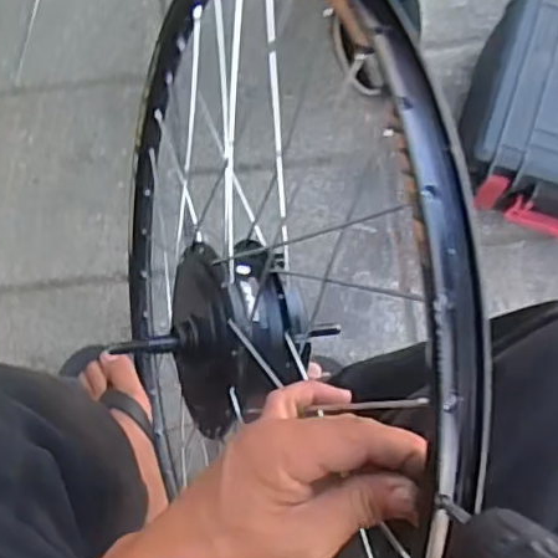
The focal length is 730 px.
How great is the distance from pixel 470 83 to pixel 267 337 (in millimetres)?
567

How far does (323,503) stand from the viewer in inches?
13.65

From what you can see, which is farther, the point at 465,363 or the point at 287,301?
the point at 287,301

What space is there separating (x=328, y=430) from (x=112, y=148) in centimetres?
63.3

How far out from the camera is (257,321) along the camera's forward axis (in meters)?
0.515

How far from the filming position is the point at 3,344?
2.621ft

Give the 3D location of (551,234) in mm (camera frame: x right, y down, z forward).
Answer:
(305, -47, 885)

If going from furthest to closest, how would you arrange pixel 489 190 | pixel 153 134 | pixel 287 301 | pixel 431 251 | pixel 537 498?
pixel 489 190
pixel 153 134
pixel 287 301
pixel 537 498
pixel 431 251

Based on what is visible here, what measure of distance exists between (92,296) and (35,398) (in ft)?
0.799

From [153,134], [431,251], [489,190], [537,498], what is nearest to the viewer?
[431,251]

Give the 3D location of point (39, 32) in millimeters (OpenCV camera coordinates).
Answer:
(-301, -304, 922)

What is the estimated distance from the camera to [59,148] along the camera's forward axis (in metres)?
0.879

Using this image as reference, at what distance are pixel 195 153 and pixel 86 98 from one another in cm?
26.1

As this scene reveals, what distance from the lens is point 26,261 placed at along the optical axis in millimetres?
826

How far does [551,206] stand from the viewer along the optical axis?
830 millimetres

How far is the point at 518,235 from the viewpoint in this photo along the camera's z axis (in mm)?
897

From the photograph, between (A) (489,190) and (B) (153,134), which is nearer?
(B) (153,134)

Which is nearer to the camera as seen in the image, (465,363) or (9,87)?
(465,363)

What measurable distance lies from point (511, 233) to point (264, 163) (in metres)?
0.299

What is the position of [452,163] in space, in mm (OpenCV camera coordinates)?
(76, -50, 345)

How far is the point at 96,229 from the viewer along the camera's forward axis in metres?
0.855

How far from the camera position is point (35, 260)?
82.8 cm

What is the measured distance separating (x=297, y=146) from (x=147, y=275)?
0.243 m
